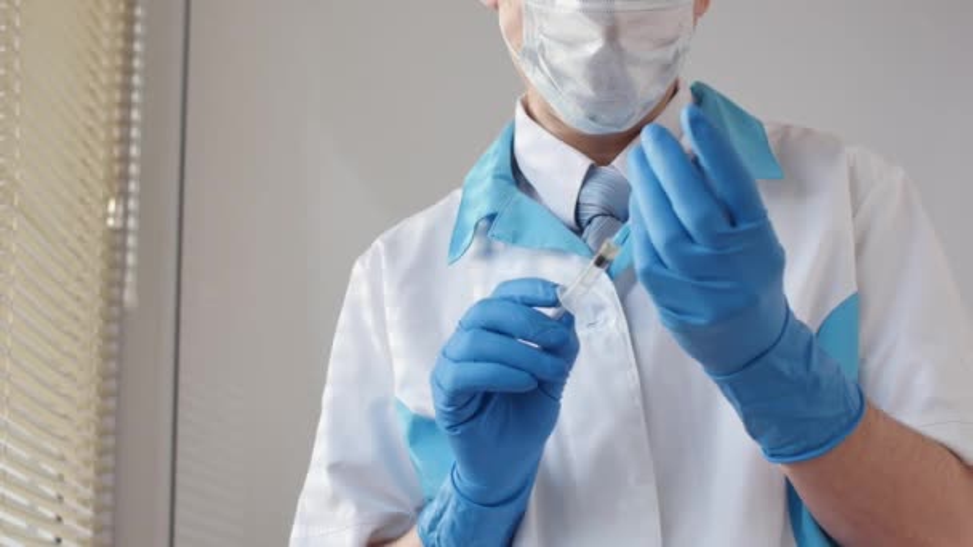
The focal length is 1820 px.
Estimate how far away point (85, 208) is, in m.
1.71
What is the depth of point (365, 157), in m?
1.78
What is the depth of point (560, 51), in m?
1.22
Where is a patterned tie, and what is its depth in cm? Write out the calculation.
Location: (602, 205)
Edges: (594, 250), (610, 167)
Size in the image = √((610 - 594)² + (250 - 167)²) = 85 px
Physical size ≈ 6.1 cm
Distance = focal length · physical size / size in the image = 1820 · 6.1 / 85 = 130.6 cm
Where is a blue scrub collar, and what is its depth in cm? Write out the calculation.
Location: (543, 223)
Edges: (453, 229), (764, 130)
Size in the image = √((764 - 453)² + (229 - 130)²) = 326 px
Physical size ≈ 24.0 cm
Distance = focal length · physical size / size in the image = 1820 · 24.0 / 326 = 134.0 cm
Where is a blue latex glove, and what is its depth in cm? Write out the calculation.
Location: (732, 291)
Edges: (648, 128), (818, 455)
Size in the image = √((818 - 648)² + (455 - 128)²) = 369 px
Physical size ≈ 22.4 cm
Distance = focal length · physical size / size in the image = 1820 · 22.4 / 369 = 110.5 cm
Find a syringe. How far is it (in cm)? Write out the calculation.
Location: (586, 279)
Edges: (552, 317), (616, 243)
Size in the image = √((616 - 552)² + (317 - 243)²) = 98 px
Physical size ≈ 6.4 cm
Distance = focal length · physical size / size in the image = 1820 · 6.4 / 98 = 118.9 cm
